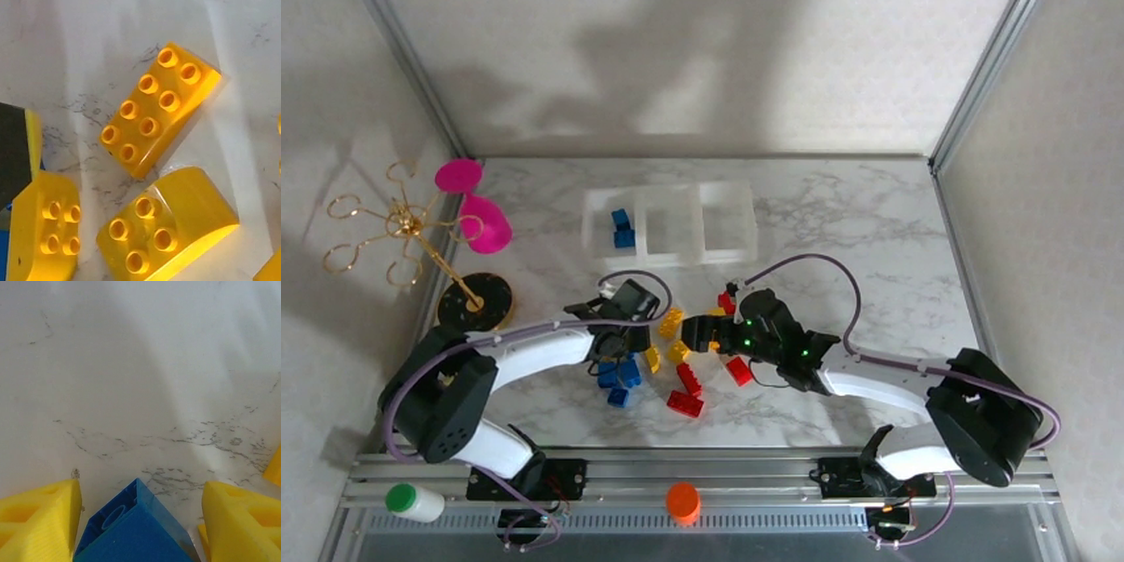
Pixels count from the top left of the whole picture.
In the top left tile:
**which of the curved four-stud brick @ (168, 229) and the small four-stud brick @ (43, 232) does the camera see from farther away**
The farther one is the small four-stud brick.

**Jaw opening for the eight-stud yellow brick @ (160, 108)? Roughly is fine.**
Around 32 mm, I'd say.

**Please determine how far apart the curved four-stud brick @ (168, 229) and the small four-stud brick @ (43, 232) are. Roughly is fine.**
roughly 66 mm

**Tell me how far into the scene the eight-stud yellow brick @ (160, 108) sits, measured from the camera. Roughly is fine.**
Maybe 205 mm.

**So how long's the eight-stud yellow brick @ (160, 108)? Roughly is fine.**
Approximately 63 mm.

